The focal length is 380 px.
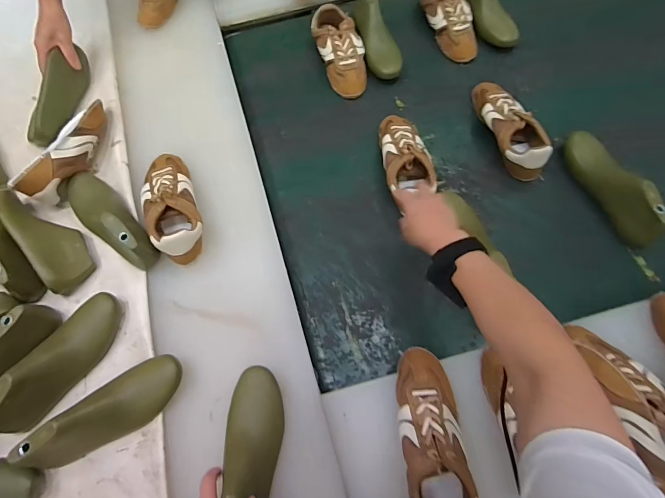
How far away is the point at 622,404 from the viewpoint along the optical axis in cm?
49.0

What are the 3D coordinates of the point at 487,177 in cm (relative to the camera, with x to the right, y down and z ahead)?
(30.2, -14.0, 77.1)

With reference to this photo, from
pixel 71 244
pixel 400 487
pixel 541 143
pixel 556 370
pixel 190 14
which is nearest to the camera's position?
pixel 556 370

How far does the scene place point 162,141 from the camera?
2.413ft

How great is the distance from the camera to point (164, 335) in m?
0.593

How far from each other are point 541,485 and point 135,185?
722mm

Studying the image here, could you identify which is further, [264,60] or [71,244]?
[264,60]

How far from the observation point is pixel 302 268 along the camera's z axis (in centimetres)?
68.7

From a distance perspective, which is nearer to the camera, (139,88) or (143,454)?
(143,454)

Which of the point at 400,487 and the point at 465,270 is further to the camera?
the point at 400,487

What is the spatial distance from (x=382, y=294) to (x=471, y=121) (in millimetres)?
409

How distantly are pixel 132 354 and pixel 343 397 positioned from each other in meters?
0.334

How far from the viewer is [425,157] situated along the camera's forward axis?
70.5 centimetres

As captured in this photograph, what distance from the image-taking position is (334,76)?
82.8 centimetres

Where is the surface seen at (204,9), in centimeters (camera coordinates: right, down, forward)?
(-30.2, -56.5, 87.8)

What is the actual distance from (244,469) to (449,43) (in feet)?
2.988

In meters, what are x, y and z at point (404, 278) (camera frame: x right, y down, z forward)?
(0.125, 0.051, 0.680)

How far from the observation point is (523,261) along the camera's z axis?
2.480ft

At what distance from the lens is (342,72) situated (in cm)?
82.1

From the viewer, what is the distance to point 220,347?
0.596m

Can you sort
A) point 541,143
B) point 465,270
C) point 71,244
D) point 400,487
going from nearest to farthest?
point 465,270
point 400,487
point 71,244
point 541,143

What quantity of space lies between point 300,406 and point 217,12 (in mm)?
886

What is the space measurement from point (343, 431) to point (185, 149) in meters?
0.580
